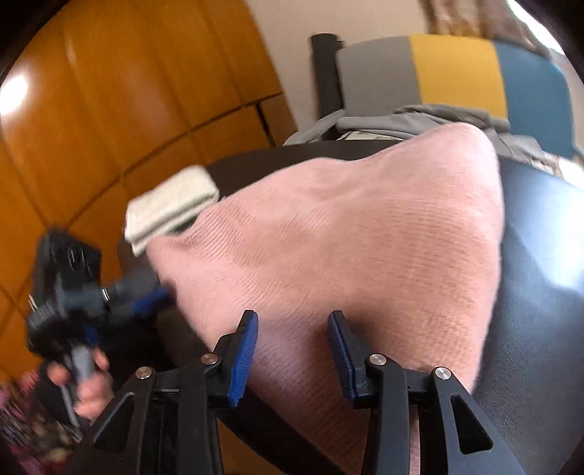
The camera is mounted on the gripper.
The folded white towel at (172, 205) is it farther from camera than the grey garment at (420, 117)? nope
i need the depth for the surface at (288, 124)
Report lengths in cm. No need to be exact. Roughly 130 cm.
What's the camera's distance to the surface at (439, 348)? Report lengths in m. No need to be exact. Roughly 0.07 m.
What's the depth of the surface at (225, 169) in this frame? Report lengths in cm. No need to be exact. Its depth is about 61 cm.
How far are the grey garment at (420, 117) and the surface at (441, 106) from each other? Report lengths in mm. Estimated: 117 mm.
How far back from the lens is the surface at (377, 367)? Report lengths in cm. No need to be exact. I'd say 7 cm.
